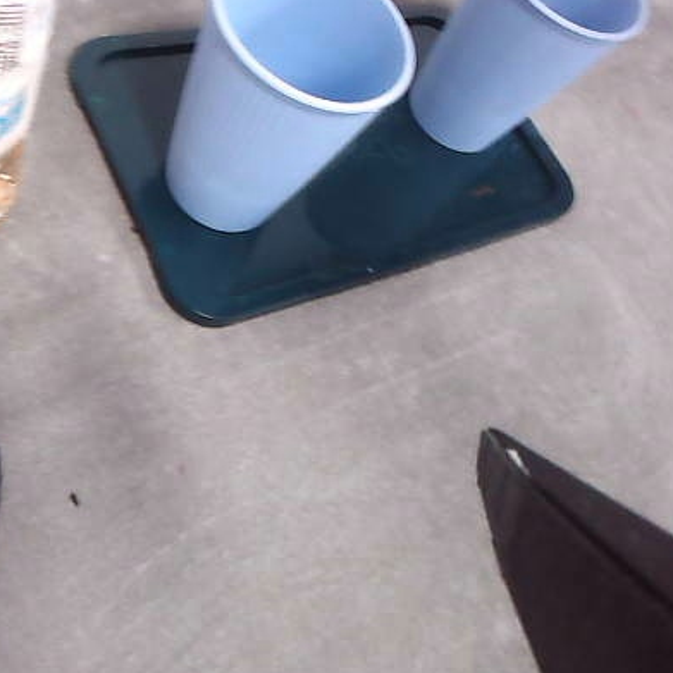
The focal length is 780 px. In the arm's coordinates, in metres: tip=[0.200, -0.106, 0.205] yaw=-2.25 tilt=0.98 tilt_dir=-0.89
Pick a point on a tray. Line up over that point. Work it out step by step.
Tray: pixel (398, 203)
Going straight down, the gripper lands at: (88, 645)
Gap right in the image ≈ 0.139 m
Gap up in the image ≈ 0.215 m
Image right, in the arm's axes = (cos(yaw), sin(yaw)) = (cos(-2.25), sin(-2.25)) = (-0.628, -0.778)
Image up, in the arm's axes = (-sin(yaw), cos(yaw)) = (0.778, -0.628)
Move = gap right × image right + gap up × image up = 0.139 × (-0.628, -0.778) + 0.215 × (0.778, -0.628) = (0.080, -0.243) m
Target = tip + move = (0.200, -0.106) + (0.080, -0.243) = (0.280, -0.349) m
Distance to move = √(0.080² + (-0.243)²) = 0.256 m
Lined up to begin with (within 0.02 m)? 0.256 ≥ 0.02, so no
